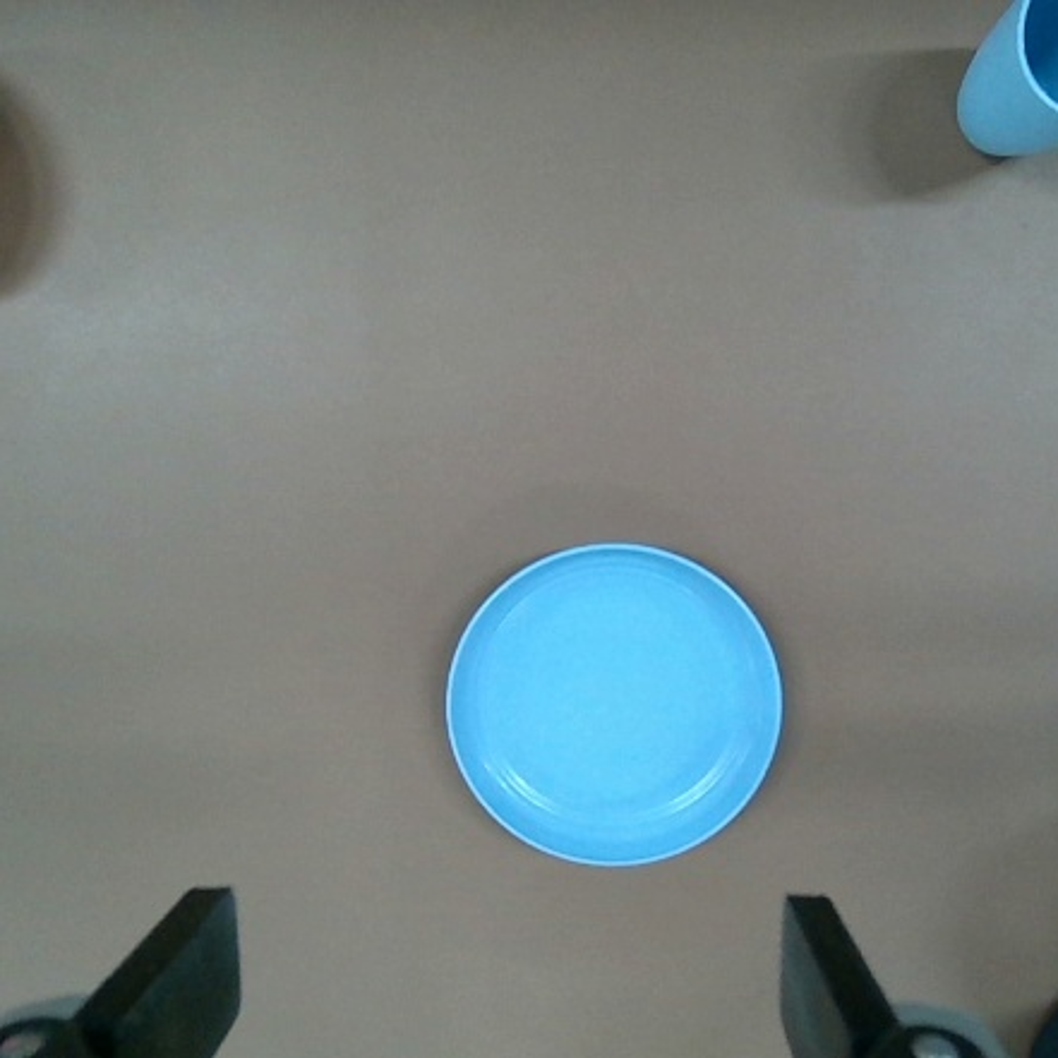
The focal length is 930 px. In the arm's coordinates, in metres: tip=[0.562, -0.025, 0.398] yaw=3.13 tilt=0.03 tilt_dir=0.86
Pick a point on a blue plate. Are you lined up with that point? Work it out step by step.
Blue plate: at (612, 694)
Going straight down, the gripper lands at: (569, 586)
Gap right in the image ≈ 0.026 m
Gap up in the image ≈ -0.067 m
Image right, in the arm's axes = (cos(yaw), sin(yaw)) = (cos(3.13), sin(3.13)) = (-1.000, 0.012)
Image up, in the arm's axes = (-sin(yaw), cos(yaw)) = (-0.012, -1.000)
Move = gap right × image right + gap up × image up = 0.026 × (-1.000, 0.012) + (-0.067) × (-0.012, -1.000) = (-0.025, 0.067) m
Goal = tip + move = (0.562, -0.025) + (-0.025, 0.067) = (0.537, 0.042) m
Distance to move = √((-0.025)² + 0.067²) = 0.072 m
Lined up (within 0.02 m)? 0.072 ≥ 0.02, so no
